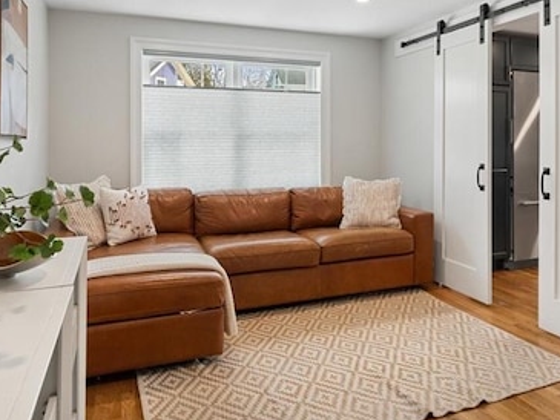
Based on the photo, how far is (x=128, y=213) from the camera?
359 cm

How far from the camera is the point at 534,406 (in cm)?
221

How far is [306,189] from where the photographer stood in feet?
14.1

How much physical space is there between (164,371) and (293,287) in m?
1.22

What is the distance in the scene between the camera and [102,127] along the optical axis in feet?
13.5

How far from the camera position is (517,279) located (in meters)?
4.21

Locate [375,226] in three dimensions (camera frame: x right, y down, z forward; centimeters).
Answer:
(84, 13, 400)

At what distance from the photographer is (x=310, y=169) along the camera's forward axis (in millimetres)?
4769

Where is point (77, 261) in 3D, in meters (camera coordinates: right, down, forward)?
(-0.62, 0.15, 1.49)

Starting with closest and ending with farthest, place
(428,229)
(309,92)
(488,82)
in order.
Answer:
(488,82) → (428,229) → (309,92)

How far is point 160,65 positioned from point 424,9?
7.97 ft

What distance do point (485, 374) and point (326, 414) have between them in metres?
0.94

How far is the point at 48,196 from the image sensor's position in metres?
1.09

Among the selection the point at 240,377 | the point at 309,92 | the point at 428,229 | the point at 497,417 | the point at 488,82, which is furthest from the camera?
the point at 309,92

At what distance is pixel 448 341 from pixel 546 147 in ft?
4.64

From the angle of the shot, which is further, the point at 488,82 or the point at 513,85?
the point at 513,85

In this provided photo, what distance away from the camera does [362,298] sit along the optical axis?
3.80 meters

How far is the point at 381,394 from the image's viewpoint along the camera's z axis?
2.35 metres

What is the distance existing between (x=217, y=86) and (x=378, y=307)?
2.51 metres

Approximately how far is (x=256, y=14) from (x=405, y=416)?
3242 mm

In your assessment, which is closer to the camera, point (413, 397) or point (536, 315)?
point (413, 397)

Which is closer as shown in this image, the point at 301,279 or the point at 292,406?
the point at 292,406

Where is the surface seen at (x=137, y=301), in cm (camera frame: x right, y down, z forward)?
(-74, 47, 252)
